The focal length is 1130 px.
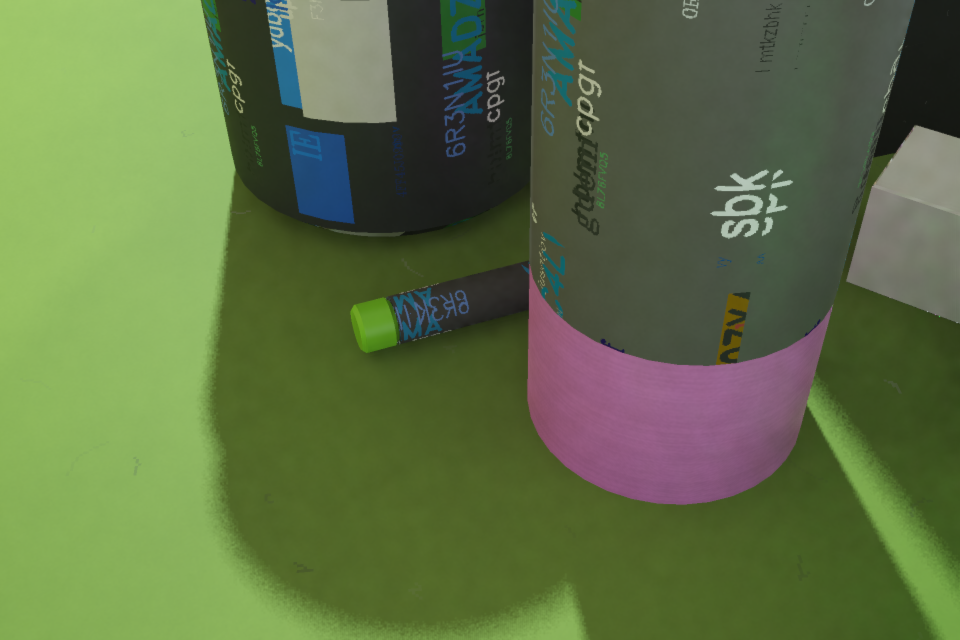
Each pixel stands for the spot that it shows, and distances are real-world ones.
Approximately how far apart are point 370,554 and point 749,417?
7.8cm

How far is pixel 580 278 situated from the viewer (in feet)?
0.651

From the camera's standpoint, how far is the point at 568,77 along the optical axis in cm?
17.5

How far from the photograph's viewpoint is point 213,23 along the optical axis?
0.874 feet

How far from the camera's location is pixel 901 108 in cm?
30.5

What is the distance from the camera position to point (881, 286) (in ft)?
0.886

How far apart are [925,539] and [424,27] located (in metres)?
0.148

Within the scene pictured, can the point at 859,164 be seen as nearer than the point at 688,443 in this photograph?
Yes

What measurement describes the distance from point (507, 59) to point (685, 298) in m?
0.099

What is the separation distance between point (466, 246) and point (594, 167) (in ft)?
0.361

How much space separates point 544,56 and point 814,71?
4.3 centimetres

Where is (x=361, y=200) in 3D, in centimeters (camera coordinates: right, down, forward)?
(-2.9, -2.9, 27.7)

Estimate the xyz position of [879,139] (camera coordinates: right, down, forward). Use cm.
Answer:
(11.0, -5.0, 31.0)

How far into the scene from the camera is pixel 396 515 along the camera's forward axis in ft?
0.743

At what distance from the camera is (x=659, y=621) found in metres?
0.208

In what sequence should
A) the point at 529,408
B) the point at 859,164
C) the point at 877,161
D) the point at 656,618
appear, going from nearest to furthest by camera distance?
the point at 859,164, the point at 656,618, the point at 529,408, the point at 877,161

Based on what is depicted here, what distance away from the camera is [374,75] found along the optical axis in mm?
252

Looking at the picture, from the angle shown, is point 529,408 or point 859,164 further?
point 529,408

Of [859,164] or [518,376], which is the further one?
[518,376]

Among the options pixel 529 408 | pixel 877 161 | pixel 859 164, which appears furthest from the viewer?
pixel 877 161

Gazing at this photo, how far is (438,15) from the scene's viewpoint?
0.806ft

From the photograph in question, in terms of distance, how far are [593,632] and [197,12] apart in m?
0.266

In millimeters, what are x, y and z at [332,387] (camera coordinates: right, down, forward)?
(-33, 15, 253)
